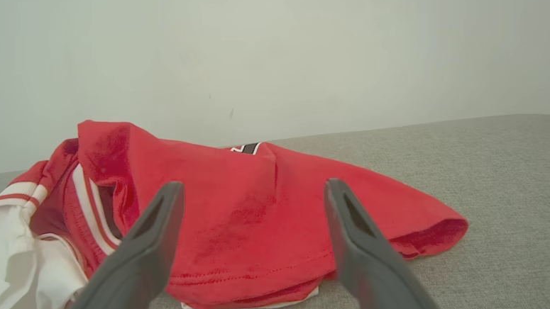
Estimate the distance from the camera to pixel (204, 159).
[1] 263 millimetres
[2] 569 millimetres
[1]

please estimate depth for the garment at (238, 218)
[1] 238 millimetres
[2] 161 millimetres
[1]

What distance is pixel (96, 307) from the camera at?
[1] 529 millimetres
[2] 263 millimetres
[3] 65 millimetres
[4] 131 millimetres
[3]

How far away does pixel (199, 183) sit from the point where this was shot?
[1] 431 millimetres
[2] 247 millimetres
[3] 1315 millimetres
[4] 753 millimetres
[2]

